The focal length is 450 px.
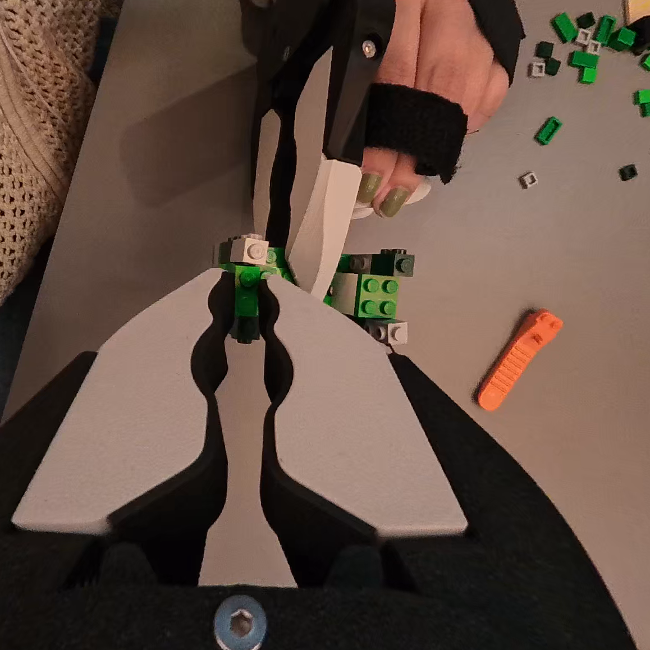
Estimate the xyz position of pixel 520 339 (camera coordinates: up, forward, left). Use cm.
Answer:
(-0.8, 31.3, -11.8)

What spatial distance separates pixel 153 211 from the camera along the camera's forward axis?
255 millimetres

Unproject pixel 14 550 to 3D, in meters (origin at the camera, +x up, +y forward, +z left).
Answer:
(-0.030, 0.054, 0.041)

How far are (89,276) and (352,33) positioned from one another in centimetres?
19.3

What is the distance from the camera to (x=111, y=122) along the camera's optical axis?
0.796 feet

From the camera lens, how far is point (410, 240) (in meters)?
0.30

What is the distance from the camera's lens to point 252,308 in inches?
5.50

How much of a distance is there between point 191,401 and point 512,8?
0.21m

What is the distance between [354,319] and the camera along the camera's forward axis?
0.18 metres

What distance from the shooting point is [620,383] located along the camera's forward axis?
13.51 inches

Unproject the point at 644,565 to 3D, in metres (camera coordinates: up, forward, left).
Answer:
(-0.166, 0.365, -0.213)

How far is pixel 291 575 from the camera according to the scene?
30.4 cm

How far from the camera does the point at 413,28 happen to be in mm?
175

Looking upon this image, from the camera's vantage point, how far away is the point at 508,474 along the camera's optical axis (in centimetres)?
7.8

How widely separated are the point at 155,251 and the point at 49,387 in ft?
0.64
